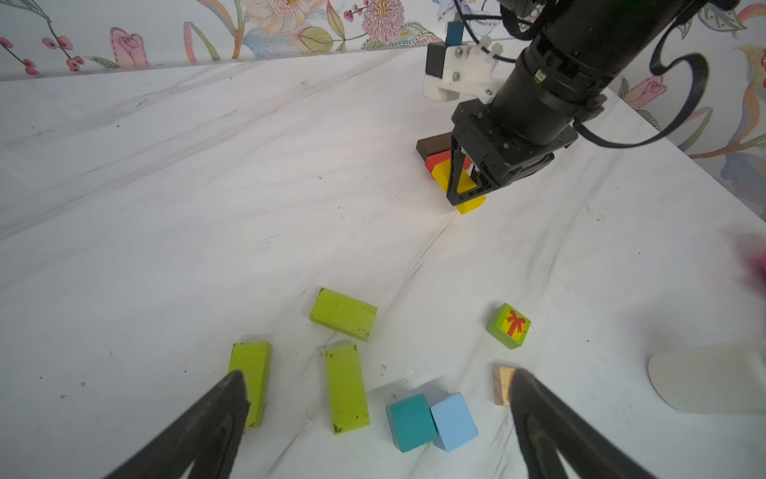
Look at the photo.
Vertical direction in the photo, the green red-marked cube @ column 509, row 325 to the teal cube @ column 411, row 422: down.
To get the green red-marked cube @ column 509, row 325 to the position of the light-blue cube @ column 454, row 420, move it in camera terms 7 cm to the left, 5 cm down and 5 cm back.
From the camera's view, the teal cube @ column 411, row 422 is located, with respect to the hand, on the right.
